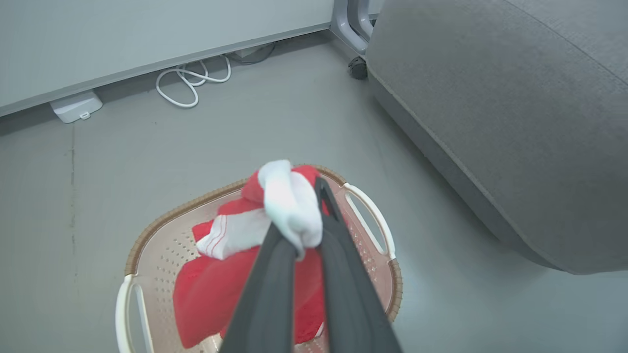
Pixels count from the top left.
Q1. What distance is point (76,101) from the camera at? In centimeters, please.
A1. 53.1 centimeters

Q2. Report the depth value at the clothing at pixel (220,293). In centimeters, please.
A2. 12.2 centimeters

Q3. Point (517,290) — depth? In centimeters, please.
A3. 43.4 centimeters

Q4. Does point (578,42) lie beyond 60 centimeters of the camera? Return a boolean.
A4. False

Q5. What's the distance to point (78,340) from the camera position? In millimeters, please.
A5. 341 millimeters

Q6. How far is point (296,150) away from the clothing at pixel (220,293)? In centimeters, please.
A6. 44.9 centimeters

